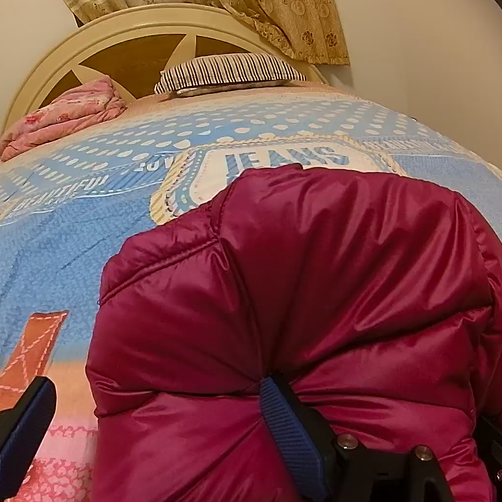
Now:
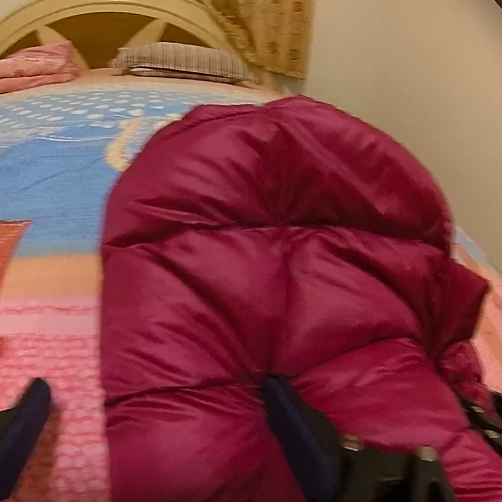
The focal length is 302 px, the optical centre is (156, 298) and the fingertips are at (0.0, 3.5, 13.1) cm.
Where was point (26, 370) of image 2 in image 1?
[55, 497]
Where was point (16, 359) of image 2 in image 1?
[48, 487]
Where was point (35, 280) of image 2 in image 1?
[69, 393]
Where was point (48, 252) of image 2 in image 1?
[81, 356]
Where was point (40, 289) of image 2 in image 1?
[72, 405]
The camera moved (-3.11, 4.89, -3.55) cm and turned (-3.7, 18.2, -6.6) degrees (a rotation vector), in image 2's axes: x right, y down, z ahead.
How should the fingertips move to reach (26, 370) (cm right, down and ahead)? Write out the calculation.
In image 1: (55, 497)
Lens distortion: too large to triangulate
Depth: about 13.9 cm
Right of the camera: about -6.6 cm
Down from the camera: about 3.6 cm
Offset = (right, down, depth) - fingertips = (-6.6, 3.6, 13.9) - (0.0, 3.5, 13.1) = (-6.6, 0.1, 0.8) cm
Between the fingers? no
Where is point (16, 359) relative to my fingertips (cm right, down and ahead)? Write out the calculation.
In image 1: (48, 487)
Lens distortion: too large to triangulate
Depth: about 14.2 cm
Right of the camera: about -7.2 cm
Down from the camera: about 3.2 cm
Offset = (right, down, depth) - fingertips = (-7.2, 3.2, 14.2) - (0.0, 3.5, 13.1) = (-7.2, -0.3, 1.1) cm
Between the fingers? no
